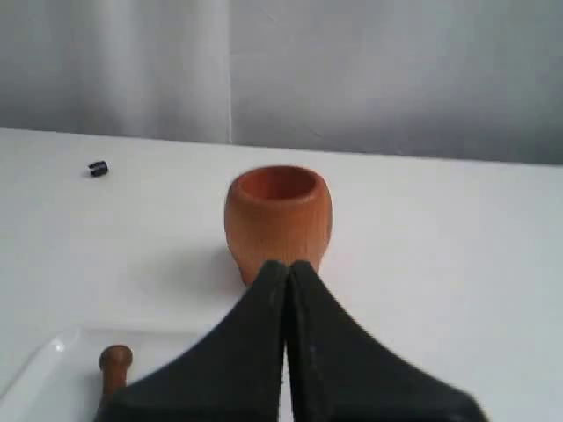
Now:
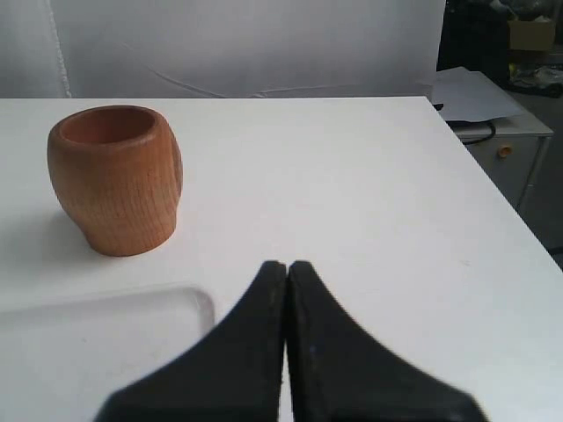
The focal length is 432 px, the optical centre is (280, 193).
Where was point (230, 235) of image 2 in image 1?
[369, 294]
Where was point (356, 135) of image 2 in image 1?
[509, 207]
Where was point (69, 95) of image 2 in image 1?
[230, 141]
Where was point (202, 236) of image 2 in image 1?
[342, 291]
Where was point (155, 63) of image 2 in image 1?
[306, 118]
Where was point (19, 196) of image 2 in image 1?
[190, 229]
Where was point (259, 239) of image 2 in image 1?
[398, 303]
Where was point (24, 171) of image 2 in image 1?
[194, 208]
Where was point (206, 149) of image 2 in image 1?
[349, 205]
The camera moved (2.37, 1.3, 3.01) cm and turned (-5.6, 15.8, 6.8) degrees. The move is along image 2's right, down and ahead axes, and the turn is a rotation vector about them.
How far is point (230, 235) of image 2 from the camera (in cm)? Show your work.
Same point in image 1: (369, 294)
Lens distortion: small
Corrected for the turn = (369, 294) rotated by (5.6, -15.8, -6.8) degrees = (257, 245)
Shift in x = 257 - 230 = 27 px
Pixels from centre = 257 - 280 = -23 px
Depth = (focal length · move right - pixels from centre · move ahead) / shift = (432 · 2.37 - (-23) · 3.01) / 27 = (1023.84 - (-69.23)) / 27 = 1093.07 / 27 = 40.5 cm
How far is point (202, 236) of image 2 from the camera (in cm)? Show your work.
Same point in image 1: (342, 291)
Lens distortion: small
Corrected for the turn = (342, 291) rotated by (5.6, -15.8, -6.8) degrees = (231, 246)
Shift in x = 231 - 202 = 29 px
Pixels from centre = 231 - 280 = -49 px
Depth = (focal length · move right - pixels from centre · move ahead) / shift = (432 · 2.37 - (-49) · 3.01) / 29 = (1023.84 - (-147.49)) / 29 = 1171.33 / 29 = 40.4 cm
